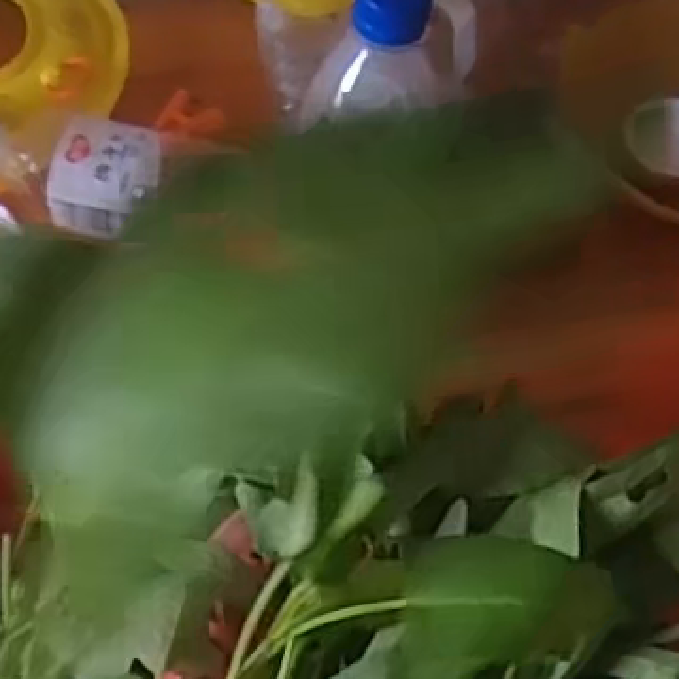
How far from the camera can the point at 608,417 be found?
2.058 ft

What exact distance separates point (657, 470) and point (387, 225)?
13.03 inches

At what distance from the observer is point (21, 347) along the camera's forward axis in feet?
0.530

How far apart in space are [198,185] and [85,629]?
1.071 ft

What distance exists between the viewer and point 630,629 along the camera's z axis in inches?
18.37

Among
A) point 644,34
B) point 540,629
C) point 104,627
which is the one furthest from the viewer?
point 644,34

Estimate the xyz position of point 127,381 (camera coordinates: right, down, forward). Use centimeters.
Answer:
(-3.2, 0.6, 15.8)

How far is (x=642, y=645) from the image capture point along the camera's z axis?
1.528 feet

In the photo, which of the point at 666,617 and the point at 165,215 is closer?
the point at 165,215

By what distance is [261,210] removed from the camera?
0.172 meters

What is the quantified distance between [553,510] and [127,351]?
0.344 metres

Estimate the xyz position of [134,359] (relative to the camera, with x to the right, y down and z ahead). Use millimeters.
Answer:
(-31, 3, 159)

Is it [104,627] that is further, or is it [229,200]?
[104,627]

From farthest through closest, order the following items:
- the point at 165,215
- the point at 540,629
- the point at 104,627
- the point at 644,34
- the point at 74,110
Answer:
the point at 644,34 > the point at 74,110 > the point at 104,627 > the point at 540,629 > the point at 165,215

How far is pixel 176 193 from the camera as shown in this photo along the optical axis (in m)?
0.171

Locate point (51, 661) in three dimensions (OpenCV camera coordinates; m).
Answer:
(-0.124, 0.139, 0.448)

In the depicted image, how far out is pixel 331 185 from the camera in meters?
0.176

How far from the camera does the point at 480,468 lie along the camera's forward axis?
47.2 centimetres

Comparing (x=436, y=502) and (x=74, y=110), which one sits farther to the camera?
(x=74, y=110)

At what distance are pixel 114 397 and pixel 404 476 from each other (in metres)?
0.309

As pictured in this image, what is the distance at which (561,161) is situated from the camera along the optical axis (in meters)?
0.634

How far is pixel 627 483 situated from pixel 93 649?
24.0 cm

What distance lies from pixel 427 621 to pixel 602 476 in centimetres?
24.7
